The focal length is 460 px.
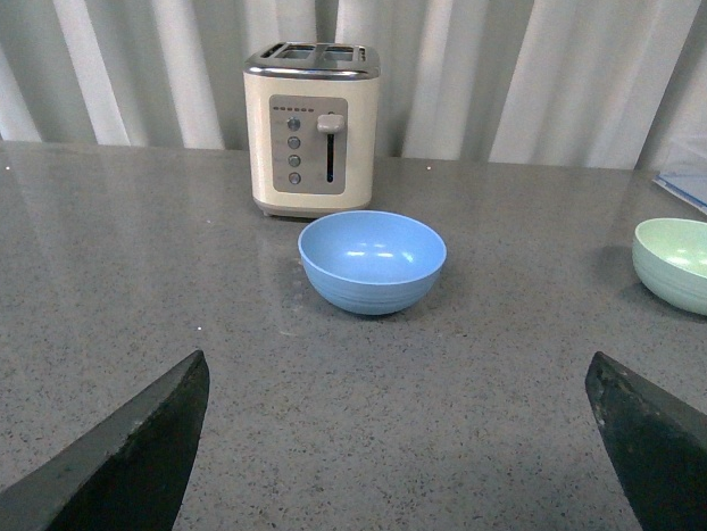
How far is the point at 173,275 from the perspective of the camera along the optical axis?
0.46m

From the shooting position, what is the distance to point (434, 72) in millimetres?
719

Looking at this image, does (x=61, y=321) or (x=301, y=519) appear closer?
(x=301, y=519)

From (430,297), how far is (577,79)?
51.9 cm

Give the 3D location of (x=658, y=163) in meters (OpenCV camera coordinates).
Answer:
(0.544, -0.182, 0.808)

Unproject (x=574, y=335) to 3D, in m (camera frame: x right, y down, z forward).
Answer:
(0.192, 0.061, 0.393)

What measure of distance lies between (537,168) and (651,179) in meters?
0.19

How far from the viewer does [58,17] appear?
698mm

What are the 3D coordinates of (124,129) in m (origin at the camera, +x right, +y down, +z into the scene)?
(-0.396, -0.236, 0.780)

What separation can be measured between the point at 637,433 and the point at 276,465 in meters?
0.23

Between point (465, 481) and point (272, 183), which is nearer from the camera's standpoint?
point (465, 481)

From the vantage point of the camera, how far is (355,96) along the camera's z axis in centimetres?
47.9

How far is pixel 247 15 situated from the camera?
0.70 metres

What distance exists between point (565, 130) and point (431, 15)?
0.30 m

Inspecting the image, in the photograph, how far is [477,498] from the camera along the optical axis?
10.23 inches

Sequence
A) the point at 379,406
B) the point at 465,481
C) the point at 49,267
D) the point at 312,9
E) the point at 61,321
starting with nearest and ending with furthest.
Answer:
the point at 465,481 → the point at 379,406 → the point at 61,321 → the point at 49,267 → the point at 312,9

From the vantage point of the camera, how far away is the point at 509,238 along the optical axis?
556 mm

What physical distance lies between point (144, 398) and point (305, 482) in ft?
0.70

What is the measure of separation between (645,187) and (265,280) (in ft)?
2.13

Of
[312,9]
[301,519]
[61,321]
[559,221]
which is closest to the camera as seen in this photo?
[301,519]

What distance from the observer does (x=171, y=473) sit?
8.2cm

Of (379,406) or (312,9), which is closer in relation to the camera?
(379,406)

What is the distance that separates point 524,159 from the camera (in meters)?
0.80
